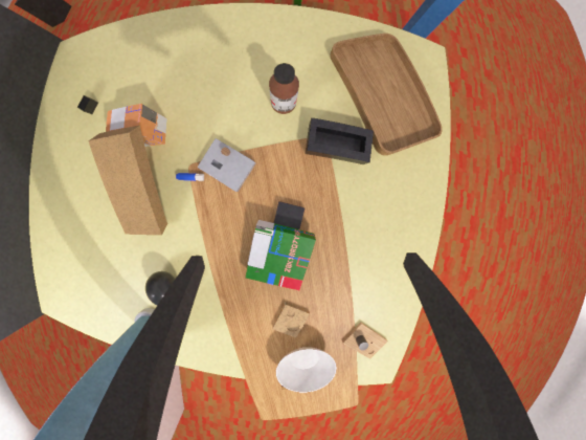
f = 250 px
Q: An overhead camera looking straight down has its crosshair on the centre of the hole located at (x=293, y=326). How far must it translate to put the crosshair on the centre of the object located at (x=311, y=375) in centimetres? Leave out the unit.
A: 9.7
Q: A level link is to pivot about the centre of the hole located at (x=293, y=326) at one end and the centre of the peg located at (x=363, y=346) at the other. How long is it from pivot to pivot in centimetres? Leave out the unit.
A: 15.6
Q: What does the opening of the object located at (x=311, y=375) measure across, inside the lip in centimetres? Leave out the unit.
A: 12.2
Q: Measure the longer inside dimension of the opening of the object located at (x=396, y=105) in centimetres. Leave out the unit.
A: 23.9
